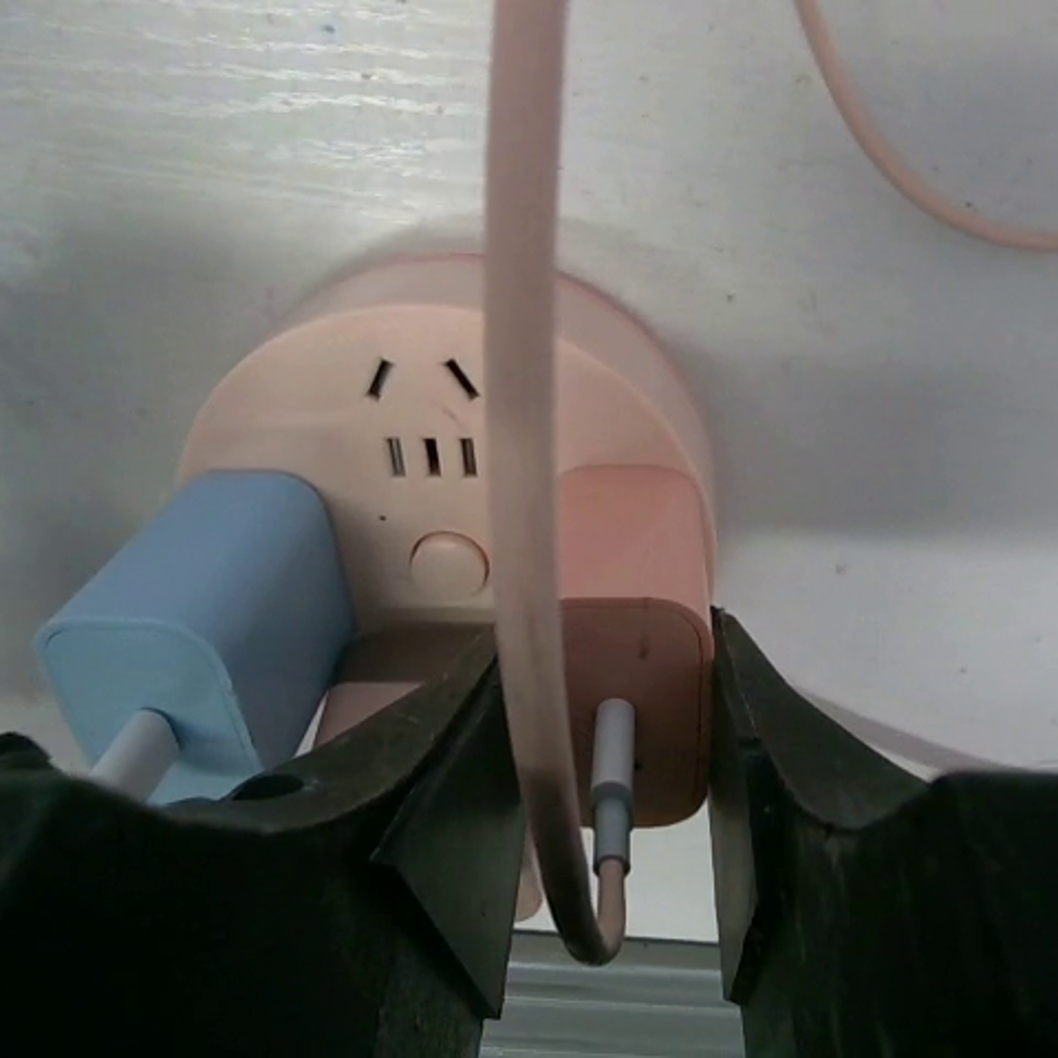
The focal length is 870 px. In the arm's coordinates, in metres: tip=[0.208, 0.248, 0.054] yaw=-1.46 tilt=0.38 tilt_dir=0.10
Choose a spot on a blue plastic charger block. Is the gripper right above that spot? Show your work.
Blue plastic charger block: pixel (206, 616)
Where the gripper would land: (621, 632)
Error right in the image ≈ -0.056 m
Error up in the image ≈ 0.018 m
Image right, in the arm's axes = (cos(yaw), sin(yaw)) = (cos(-1.46), sin(-1.46)) = (0.111, -0.994)
Image up, in the arm's axes = (-sin(yaw), cos(yaw)) = (0.994, 0.111)
Move = error right × image right + error up × image up = -0.056 × (0.111, -0.994) + 0.018 × (0.994, 0.111) = (0.012, 0.058) m
Target = tip + move = (0.208, 0.248) + (0.012, 0.058) = (0.220, 0.306) m
Length of the move = √(0.012² + 0.058²) = 0.059 m
Lined up (within 0.02 m)? 0.059 ≥ 0.02, so no
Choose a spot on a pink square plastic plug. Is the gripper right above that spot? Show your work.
Pink square plastic plug: pixel (640, 629)
Where the gripper would land: (621, 632)
Error right in the image ≈ 0.004 m
Error up in the image ≈ 0.018 m
Image right, in the arm's axes = (cos(yaw), sin(yaw)) = (cos(-1.46), sin(-1.46)) = (0.111, -0.994)
Image up, in the arm's axes = (-sin(yaw), cos(yaw)) = (0.994, 0.111)
Move = error right × image right + error up × image up = 0.004 × (0.111, -0.994) + 0.018 × (0.994, 0.111) = (0.018, -0.002) m
Target = tip + move = (0.208, 0.248) + (0.018, -0.002) = (0.226, 0.246) m
Length of the move = √(0.018² + (-0.002)²) = 0.018 m
Lined up (within 0.02 m)? 0.018 < 0.02, so yes
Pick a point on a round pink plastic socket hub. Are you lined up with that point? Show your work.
Round pink plastic socket hub: pixel (448, 406)
Where the gripper would land: (621, 632)
Error right in the image ≈ -0.028 m
Error up in the image ≈ 0.035 m
Image right, in the arm's axes = (cos(yaw), sin(yaw)) = (cos(-1.46), sin(-1.46)) = (0.111, -0.994)
Image up, in the arm's axes = (-sin(yaw), cos(yaw)) = (0.994, 0.111)
Move = error right × image right + error up × image up = -0.028 × (0.111, -0.994) + 0.035 × (0.994, 0.111) = (0.032, 0.032) m
Target = tip + move = (0.208, 0.248) + (0.032, 0.032) = (0.240, 0.280) m
Length of the move = √(0.032² + 0.032²) = 0.045 m
Lined up (within 0.02 m)? 0.045 ≥ 0.02, so no
